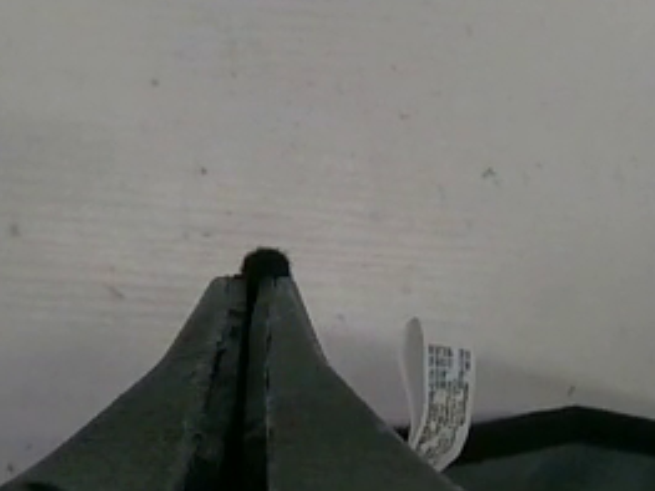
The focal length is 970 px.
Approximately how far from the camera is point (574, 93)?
31.3cm

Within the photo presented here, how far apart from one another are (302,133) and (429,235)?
1.91 inches

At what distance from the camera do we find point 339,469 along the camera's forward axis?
83 mm

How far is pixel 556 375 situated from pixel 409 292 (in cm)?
5.4

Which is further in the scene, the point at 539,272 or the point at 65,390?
the point at 539,272

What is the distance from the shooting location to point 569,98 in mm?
312

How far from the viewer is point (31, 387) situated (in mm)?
247

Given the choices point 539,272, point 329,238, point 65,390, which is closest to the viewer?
point 65,390

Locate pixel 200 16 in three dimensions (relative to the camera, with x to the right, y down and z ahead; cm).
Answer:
(-3.6, -6.5, 27.2)

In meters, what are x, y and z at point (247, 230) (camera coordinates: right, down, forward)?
(-0.022, -0.005, 0.271)

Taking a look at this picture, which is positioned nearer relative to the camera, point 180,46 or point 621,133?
point 180,46

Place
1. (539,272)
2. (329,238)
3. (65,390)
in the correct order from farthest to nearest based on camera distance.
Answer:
(539,272) → (329,238) → (65,390)

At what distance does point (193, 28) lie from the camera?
271 mm

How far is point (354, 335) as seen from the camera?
0.28m

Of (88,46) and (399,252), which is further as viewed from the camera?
(399,252)

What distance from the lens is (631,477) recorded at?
30.0 centimetres

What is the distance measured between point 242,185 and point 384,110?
0.165 ft

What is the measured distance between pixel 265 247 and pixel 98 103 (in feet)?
0.20

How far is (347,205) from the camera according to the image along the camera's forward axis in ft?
0.92

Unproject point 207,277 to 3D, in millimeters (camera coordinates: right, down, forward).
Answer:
(-32, 8, 266)

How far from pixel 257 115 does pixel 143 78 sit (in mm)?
34

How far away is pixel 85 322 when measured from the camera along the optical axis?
25.3 cm

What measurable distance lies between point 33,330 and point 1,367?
12 mm
